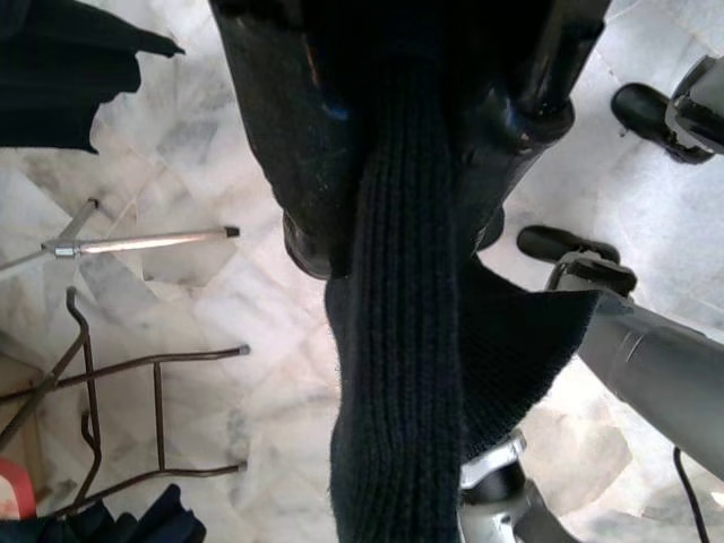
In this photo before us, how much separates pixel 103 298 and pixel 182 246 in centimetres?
32.8

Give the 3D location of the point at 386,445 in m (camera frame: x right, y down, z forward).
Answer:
(0.003, 0.022, 0.061)

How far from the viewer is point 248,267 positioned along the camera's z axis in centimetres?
111.9

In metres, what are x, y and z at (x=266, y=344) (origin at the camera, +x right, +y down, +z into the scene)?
(-0.251, 0.170, 1.185)

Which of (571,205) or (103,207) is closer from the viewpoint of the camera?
(571,205)

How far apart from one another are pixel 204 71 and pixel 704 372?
1.028 metres

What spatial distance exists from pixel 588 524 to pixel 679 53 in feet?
3.318

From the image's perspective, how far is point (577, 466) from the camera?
1.045 metres

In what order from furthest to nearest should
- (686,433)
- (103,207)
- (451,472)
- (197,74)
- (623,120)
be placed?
1. (103,207)
2. (197,74)
3. (623,120)
4. (686,433)
5. (451,472)

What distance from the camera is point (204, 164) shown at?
1.052 m

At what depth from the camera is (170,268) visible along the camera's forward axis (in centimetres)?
117.5

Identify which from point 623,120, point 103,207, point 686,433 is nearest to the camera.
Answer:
point 686,433

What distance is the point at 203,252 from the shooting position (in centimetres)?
113.5

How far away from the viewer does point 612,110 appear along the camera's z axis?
2.565 feet

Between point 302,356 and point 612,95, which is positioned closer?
point 612,95

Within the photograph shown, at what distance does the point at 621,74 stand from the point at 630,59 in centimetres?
2.4

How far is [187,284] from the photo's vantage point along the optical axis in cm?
118.0

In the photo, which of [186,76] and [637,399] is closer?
[637,399]

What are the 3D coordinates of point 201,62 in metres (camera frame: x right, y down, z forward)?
(-0.349, -0.467, 0.985)

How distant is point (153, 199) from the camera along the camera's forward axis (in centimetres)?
111.2

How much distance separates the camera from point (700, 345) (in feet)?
1.074

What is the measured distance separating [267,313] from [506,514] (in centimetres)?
88.6

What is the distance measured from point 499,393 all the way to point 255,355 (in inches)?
46.50
